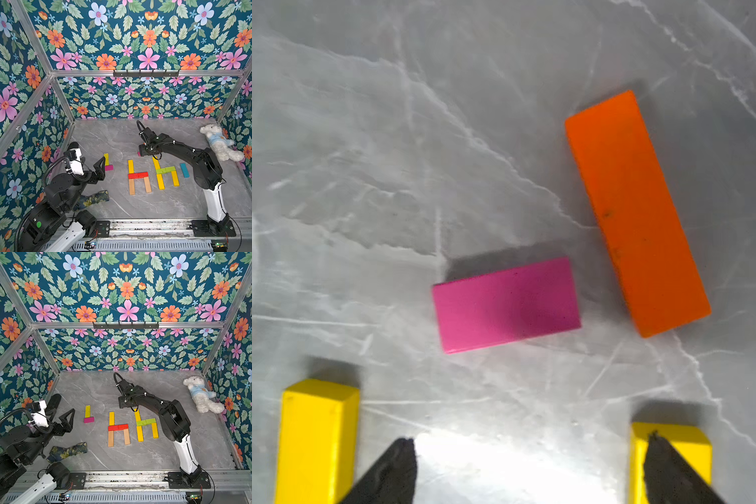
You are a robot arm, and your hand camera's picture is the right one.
the orange bar at (638, 212) left-right relation to gripper: Right
lens-to-magenta half-block at (505, 306) distance: 14.2cm
left-right and up-down from the tool axis to the magenta half-block at (505, 306): Left 0.5cm; up 1.1cm
